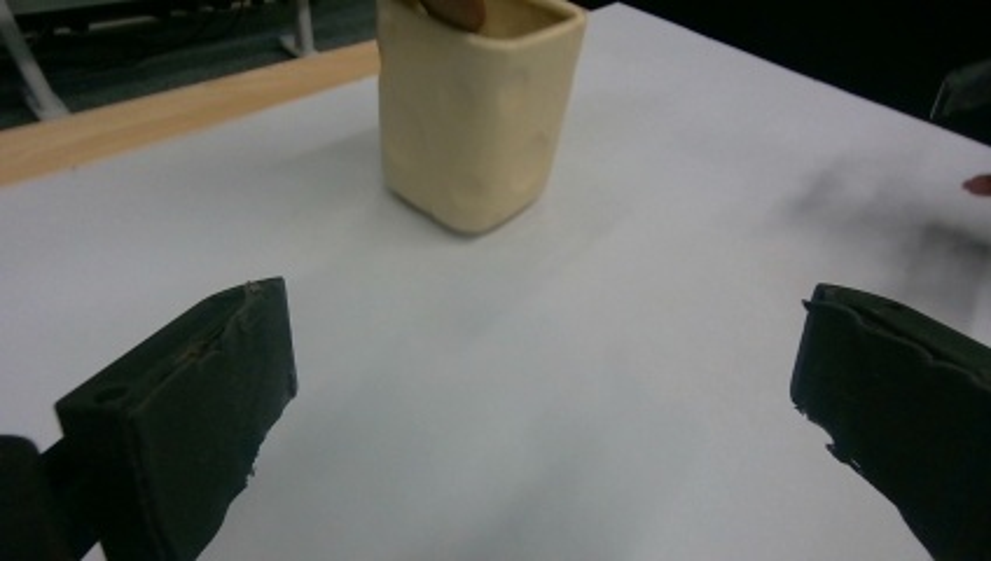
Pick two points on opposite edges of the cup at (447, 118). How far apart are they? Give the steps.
Actual size ≈ 9.8 cm
Edge pixels: (379, 118), (564, 118)
Size in the image = 564 - 379 = 185 px
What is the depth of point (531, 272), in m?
0.28
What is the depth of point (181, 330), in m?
0.07
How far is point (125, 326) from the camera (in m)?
0.22
